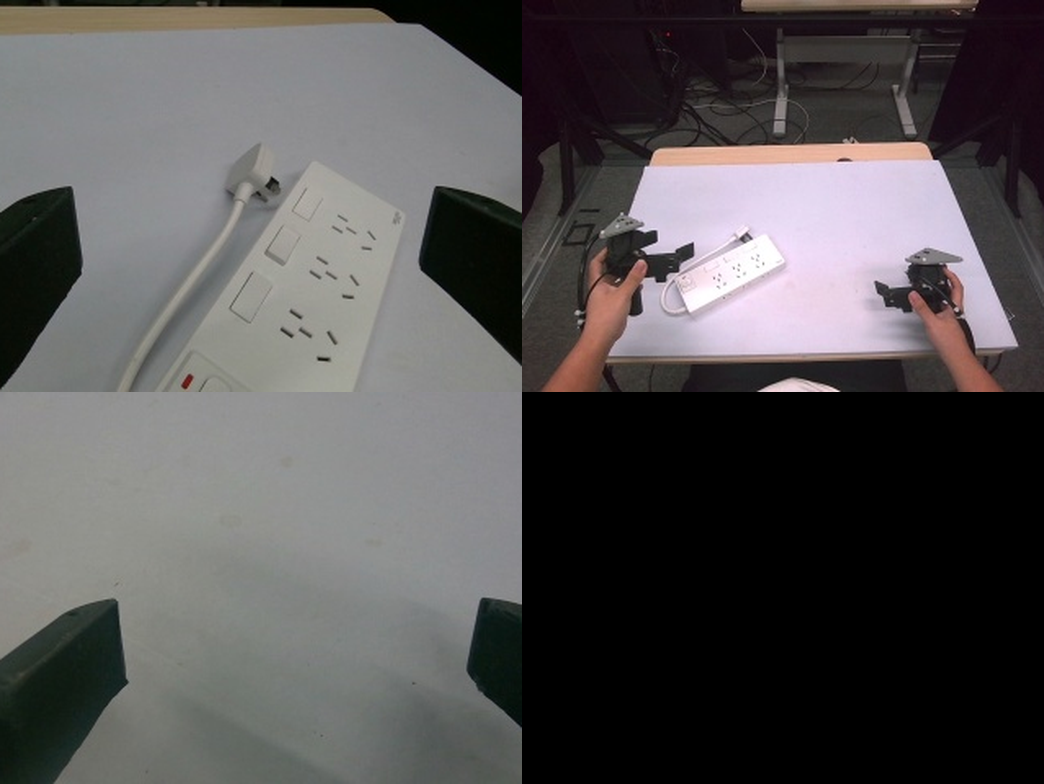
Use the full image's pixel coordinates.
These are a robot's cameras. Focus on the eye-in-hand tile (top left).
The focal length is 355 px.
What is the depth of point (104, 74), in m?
0.338
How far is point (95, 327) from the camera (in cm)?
19.9
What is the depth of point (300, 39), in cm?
48.1
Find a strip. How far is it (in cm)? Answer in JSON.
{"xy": [305, 294], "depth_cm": 21.1}
